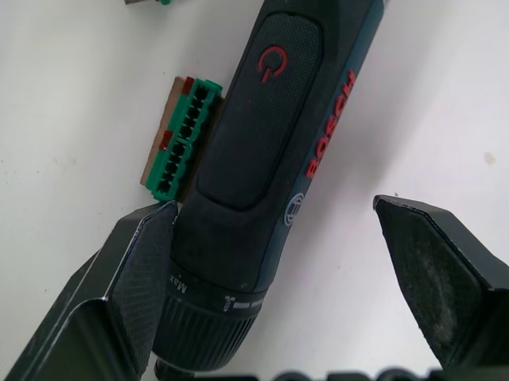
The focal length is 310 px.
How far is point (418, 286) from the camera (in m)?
0.078
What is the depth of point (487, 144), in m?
0.114
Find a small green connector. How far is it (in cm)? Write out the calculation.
Pixel: (193, 114)
Endpoints: (165, 133), (198, 146)
Size in pixels = √((198 − 165)² + (146 − 133)²) = 35 px
Actual size ≈ 1.3 cm
Distance = focal length × actual size / size in pixels = 310 × 1.3 / 35 = 11.5 cm
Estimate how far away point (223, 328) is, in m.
0.095
